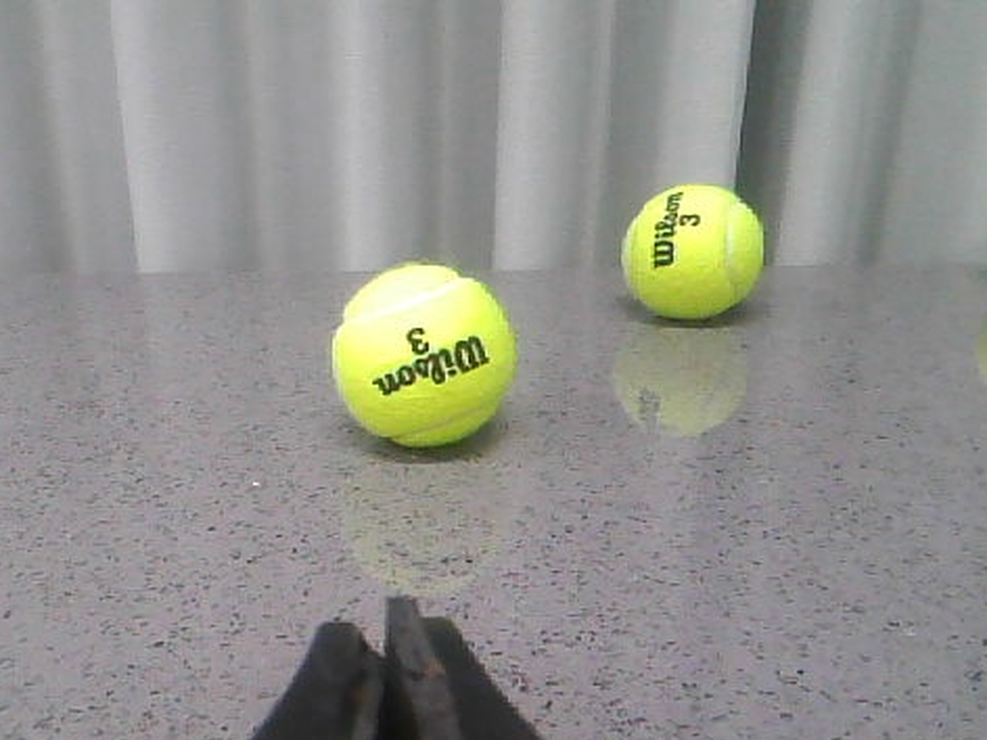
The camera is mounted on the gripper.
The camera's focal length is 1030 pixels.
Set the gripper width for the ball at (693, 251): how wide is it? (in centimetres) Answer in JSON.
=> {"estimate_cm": 6.5}
